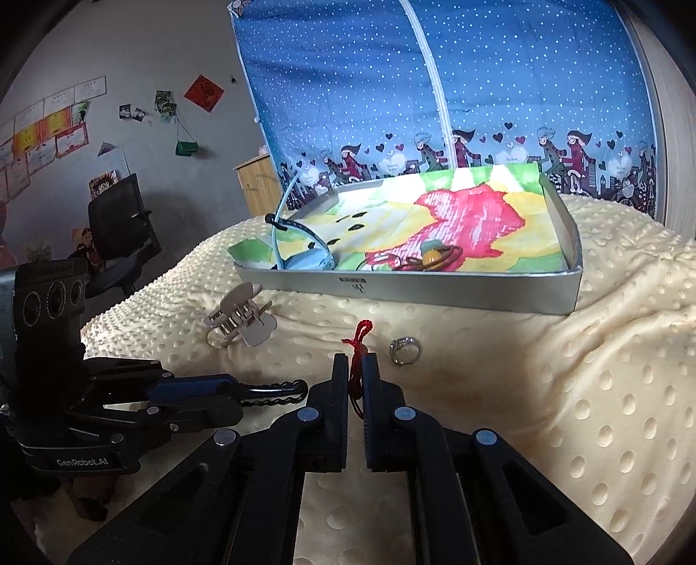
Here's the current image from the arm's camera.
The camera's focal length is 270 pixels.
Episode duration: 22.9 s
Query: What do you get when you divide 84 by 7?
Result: Dividing 84 by 7 gives 12.
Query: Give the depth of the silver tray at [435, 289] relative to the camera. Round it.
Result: Approximately 18 cm
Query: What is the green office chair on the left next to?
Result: The chair on the left is black, not green, and it stands near the grey wall.
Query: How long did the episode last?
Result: The episode lasted 22.9 s.
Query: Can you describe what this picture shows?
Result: A black gripper holds a dark red cord over a cream dimpled blanket, with a hair clip, a ring and a shallow grey box with a colourful lining nearby, and a blue patterned curtain behind.
